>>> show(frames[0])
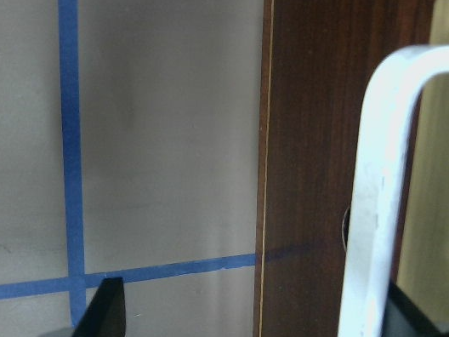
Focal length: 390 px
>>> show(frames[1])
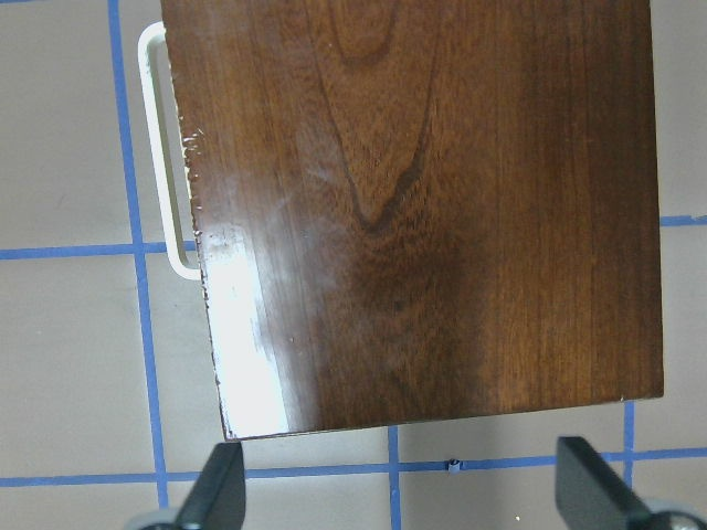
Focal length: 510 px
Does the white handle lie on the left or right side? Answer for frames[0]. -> right
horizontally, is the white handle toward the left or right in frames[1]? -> left
